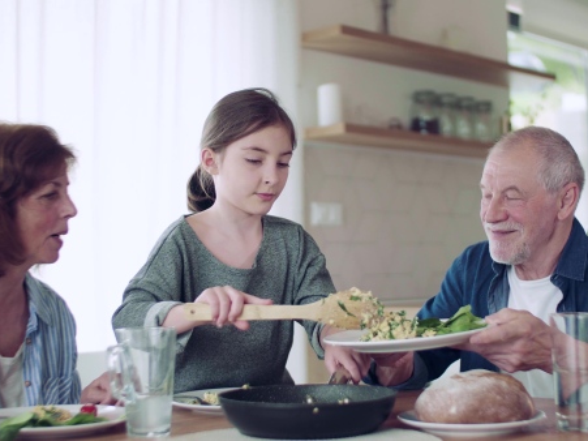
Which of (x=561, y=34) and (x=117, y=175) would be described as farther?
(x=561, y=34)

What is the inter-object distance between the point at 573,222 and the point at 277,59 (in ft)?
5.76

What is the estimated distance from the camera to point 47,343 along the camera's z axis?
1.93m

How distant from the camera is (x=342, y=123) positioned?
3.58 m

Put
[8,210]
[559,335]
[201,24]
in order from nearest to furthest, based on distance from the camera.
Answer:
1. [559,335]
2. [8,210]
3. [201,24]

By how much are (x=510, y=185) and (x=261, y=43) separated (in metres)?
1.69

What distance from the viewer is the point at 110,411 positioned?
1.52 meters

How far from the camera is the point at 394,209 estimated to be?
416 centimetres

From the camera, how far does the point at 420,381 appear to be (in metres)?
1.95

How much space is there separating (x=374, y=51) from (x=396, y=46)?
10 cm

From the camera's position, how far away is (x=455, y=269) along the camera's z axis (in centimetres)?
217

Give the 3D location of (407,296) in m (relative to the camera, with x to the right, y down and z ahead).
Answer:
(0.53, 0.35, 4.18)

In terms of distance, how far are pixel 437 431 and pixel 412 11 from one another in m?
3.30

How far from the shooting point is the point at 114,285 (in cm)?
294

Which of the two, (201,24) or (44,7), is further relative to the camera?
(201,24)

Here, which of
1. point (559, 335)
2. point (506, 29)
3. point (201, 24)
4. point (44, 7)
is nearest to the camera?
point (559, 335)

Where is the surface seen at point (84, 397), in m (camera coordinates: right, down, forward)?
(-0.41, 0.35, 1.79)

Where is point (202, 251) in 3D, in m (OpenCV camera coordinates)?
(-0.20, 0.07, 2.02)

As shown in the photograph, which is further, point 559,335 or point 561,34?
point 561,34

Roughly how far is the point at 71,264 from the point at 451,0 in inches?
102

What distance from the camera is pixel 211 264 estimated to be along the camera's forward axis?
2016mm

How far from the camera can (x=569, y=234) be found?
2.06 metres

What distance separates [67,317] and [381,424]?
0.93 meters
